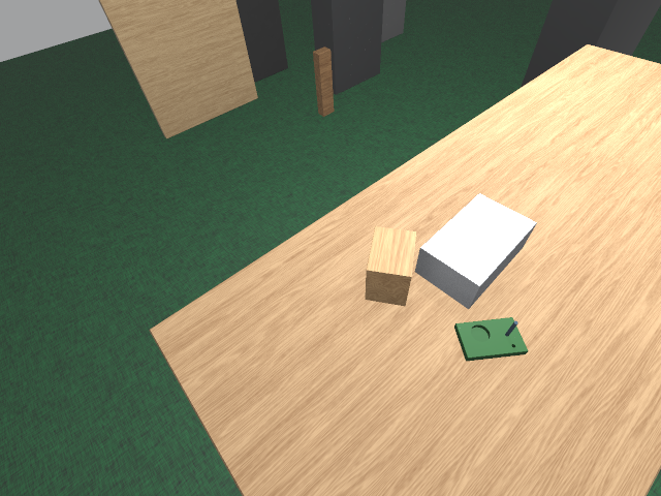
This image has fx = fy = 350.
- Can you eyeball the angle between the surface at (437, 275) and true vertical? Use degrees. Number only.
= 0
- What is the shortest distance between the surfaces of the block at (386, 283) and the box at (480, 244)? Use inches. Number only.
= 0.3
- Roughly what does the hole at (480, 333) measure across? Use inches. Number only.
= 1.0
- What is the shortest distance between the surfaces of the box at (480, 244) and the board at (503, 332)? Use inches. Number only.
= 0.9
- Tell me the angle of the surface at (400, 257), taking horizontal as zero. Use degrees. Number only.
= 0
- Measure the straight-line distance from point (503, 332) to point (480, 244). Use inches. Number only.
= 4.9
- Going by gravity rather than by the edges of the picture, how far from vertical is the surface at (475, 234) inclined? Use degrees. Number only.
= 90
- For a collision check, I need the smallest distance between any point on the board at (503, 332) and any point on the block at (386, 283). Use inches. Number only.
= 2.9
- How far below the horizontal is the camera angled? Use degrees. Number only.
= 51
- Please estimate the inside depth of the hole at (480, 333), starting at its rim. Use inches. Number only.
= 0.3
